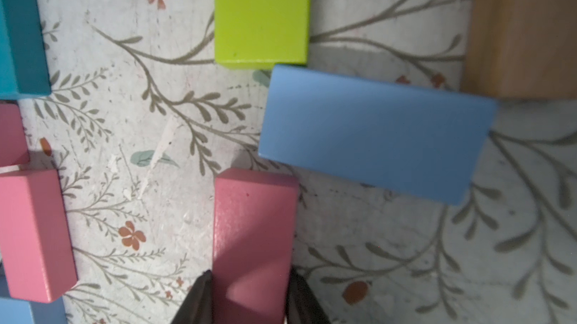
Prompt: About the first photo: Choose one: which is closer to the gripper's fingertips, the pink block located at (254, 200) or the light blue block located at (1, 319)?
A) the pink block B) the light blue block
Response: A)

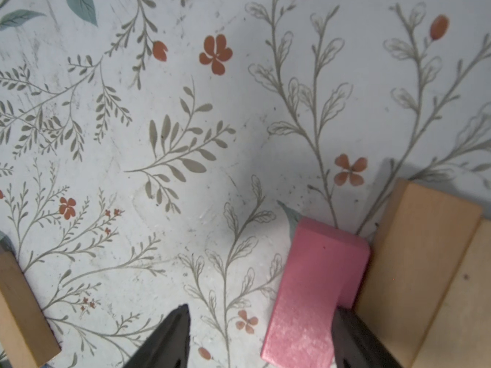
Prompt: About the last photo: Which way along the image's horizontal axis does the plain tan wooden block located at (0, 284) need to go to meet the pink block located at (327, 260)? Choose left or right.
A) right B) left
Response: A)

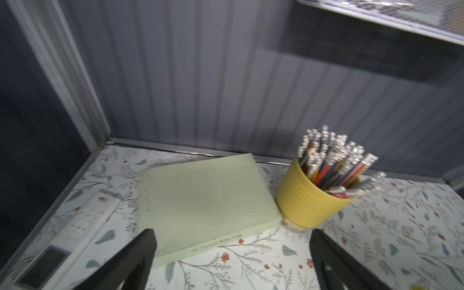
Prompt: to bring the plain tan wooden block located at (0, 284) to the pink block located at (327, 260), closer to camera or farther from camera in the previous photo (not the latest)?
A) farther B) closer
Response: B)

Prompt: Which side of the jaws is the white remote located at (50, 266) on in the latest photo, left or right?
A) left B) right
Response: A)

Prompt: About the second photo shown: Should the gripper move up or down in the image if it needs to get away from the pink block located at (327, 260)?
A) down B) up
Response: A)

